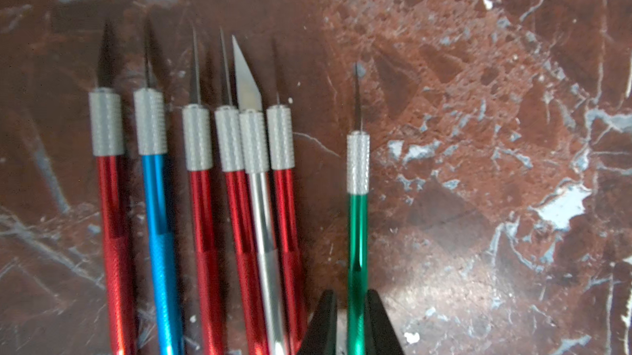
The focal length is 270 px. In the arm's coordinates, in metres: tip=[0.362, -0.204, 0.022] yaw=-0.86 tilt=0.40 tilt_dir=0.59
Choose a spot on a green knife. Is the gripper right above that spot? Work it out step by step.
Green knife: pixel (358, 230)
Where the gripper would land: (349, 294)
Gap right in the picture ≈ 0.003 m
Gap up in the picture ≈ 0.024 m
Picture right, in the arm's axes = (cos(yaw), sin(yaw)) = (cos(-0.86), sin(-0.86)) = (0.652, -0.758)
Picture up, in the arm's axes = (-sin(yaw), cos(yaw)) = (0.758, 0.652)
Move = gap right · picture right + gap up · picture up = 0.003 · (0.652, -0.758) + 0.024 · (0.758, 0.652) = (0.020, 0.013) m
Goal = tip + move = (0.362, -0.204) + (0.020, 0.013) = (0.382, -0.191) m
Length of the move = √(0.020² + 0.013²) = 0.024 m
Lined up (within 0.02 m)? 0.024 ≥ 0.02, so no
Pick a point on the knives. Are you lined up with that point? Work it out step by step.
Knives: pixel (203, 224)
Where the gripper would land: (349, 294)
Gap right in the picture ≈ -0.052 m
Gap up in the picture ≈ 0.027 m
Picture right, in the arm's axes = (cos(yaw), sin(yaw)) = (cos(-0.86), sin(-0.86)) = (0.652, -0.758)
Picture up, in the arm's axes = (-sin(yaw), cos(yaw)) = (0.758, 0.652)
Move = gap right · picture right + gap up · picture up = -0.052 · (0.652, -0.758) + 0.027 · (0.758, 0.652) = (-0.013, 0.057) m
Goal = tip + move = (0.362, -0.204) + (-0.013, 0.057) = (0.349, -0.147) m
Length of the move = √((-0.013)² + 0.057²) = 0.058 m
Lined up (within 0.02 m)? 0.058 ≥ 0.02, so no
